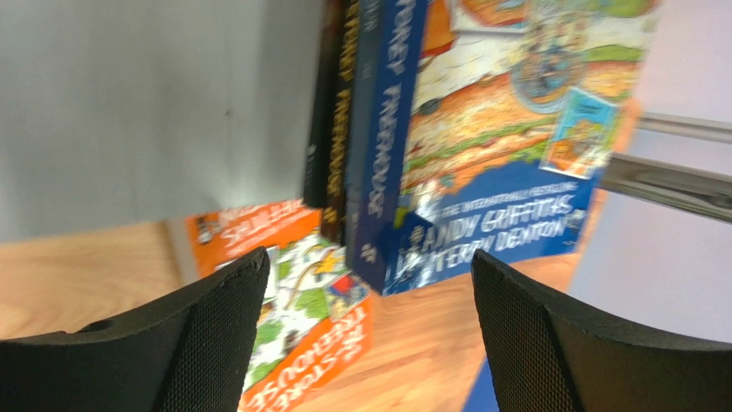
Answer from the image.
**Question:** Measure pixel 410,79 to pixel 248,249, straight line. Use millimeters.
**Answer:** 131

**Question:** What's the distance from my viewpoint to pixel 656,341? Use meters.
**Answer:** 0.064

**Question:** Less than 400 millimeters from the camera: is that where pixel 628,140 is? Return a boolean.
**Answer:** false

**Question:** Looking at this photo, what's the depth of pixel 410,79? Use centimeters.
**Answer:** 13.4

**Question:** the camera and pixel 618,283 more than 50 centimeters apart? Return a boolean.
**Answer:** true

